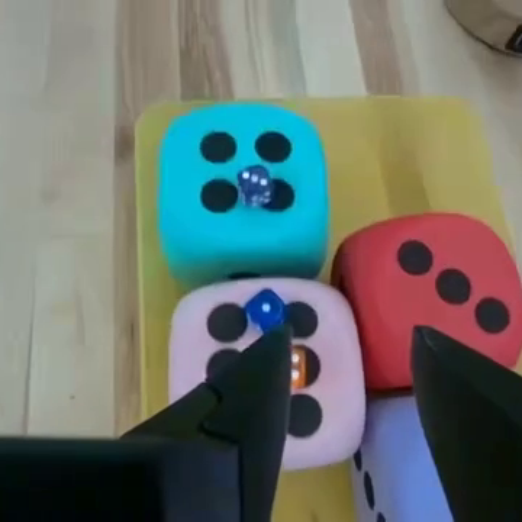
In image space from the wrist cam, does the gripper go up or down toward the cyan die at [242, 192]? up
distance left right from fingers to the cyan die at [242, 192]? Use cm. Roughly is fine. left: 4 cm
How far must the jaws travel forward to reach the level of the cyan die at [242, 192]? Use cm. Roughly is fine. 11 cm
